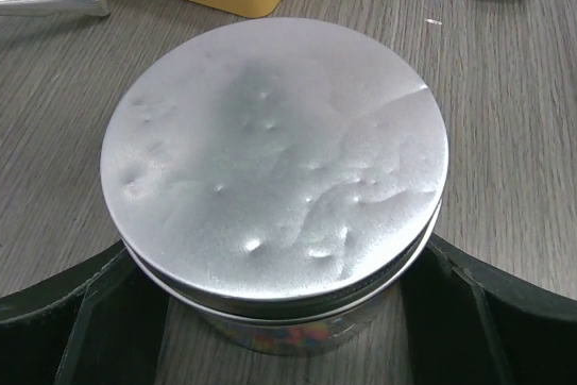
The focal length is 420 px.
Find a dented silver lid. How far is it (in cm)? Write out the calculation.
Position in the image: (277, 157)
Opposite edges: (102, 179), (447, 141)
Apparent span = √((447 − 102)² + (179 − 141)²) = 347 px
True span ≈ 7.8 cm
Depth = focal length × true span / apparent span = 420 × 7.8 / 347 = 9.4 cm
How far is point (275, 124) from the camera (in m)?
0.10
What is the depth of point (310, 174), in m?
0.09
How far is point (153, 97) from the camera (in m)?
0.10
